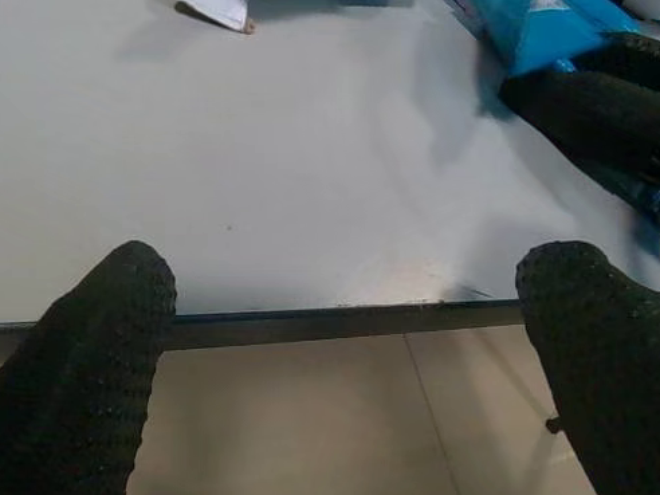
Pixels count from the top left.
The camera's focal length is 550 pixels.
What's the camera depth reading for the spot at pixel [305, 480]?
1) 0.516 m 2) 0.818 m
2) 0.818 m
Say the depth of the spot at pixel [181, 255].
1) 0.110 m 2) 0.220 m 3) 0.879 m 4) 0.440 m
1) 0.110 m
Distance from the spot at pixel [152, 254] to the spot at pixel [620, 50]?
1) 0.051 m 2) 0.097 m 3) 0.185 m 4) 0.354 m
3) 0.185 m
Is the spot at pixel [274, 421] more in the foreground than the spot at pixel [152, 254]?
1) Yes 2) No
2) No
